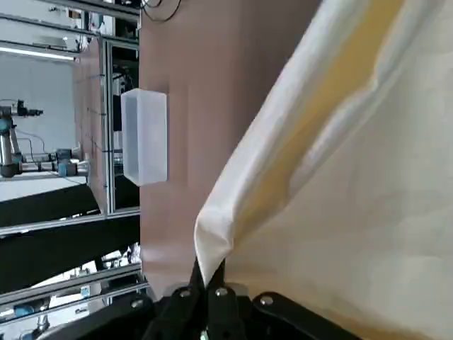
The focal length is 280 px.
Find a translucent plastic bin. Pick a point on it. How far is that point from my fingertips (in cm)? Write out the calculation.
Where the fingertips would meet: pixel (212, 267), depth ≈ 15.6 cm
Translucent plastic bin: pixel (144, 108), depth ≈ 86.7 cm
Forward = object depth − fingertip depth = 86.7 − 15.6 = 71.1 cm
Right of the fingertips ≈ -25.6 cm
Down from the fingertips ≈ -25.5 cm
Straight-line distance = √(forward² + right² + down²) = √(71.1² + (-25.6)² + (-25.5)²) = 79.8 cm
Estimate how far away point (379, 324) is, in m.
0.210
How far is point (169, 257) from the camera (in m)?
0.981
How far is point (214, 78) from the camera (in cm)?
64.2
